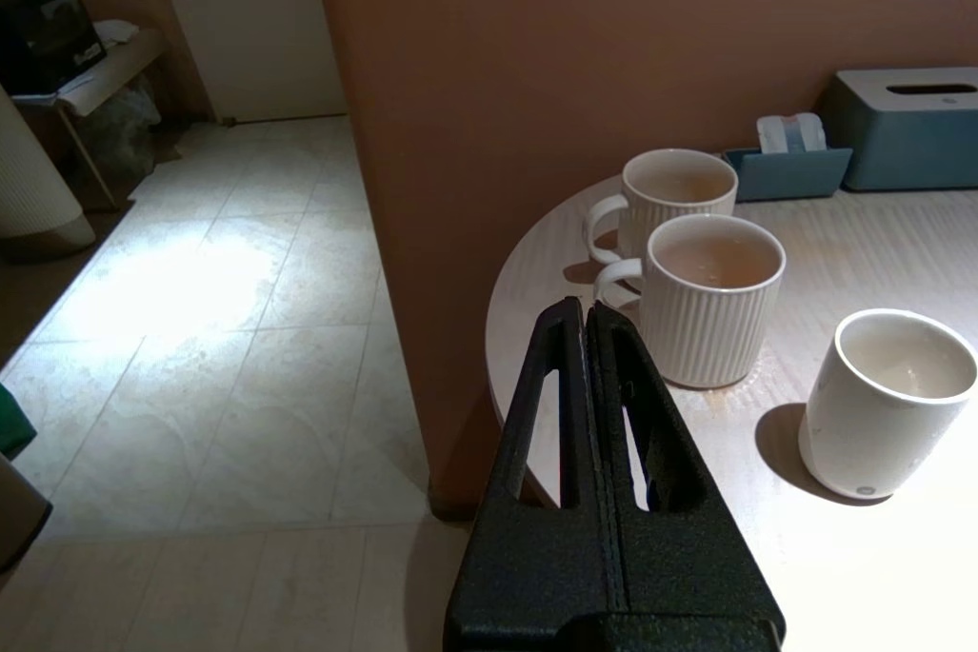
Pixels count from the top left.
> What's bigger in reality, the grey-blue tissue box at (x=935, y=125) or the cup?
The grey-blue tissue box
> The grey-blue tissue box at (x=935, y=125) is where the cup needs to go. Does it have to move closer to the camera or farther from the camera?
Farther
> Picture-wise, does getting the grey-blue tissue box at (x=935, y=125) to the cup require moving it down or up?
Down
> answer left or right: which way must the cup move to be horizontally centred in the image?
Left
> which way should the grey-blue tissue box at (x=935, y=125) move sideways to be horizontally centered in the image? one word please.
Left
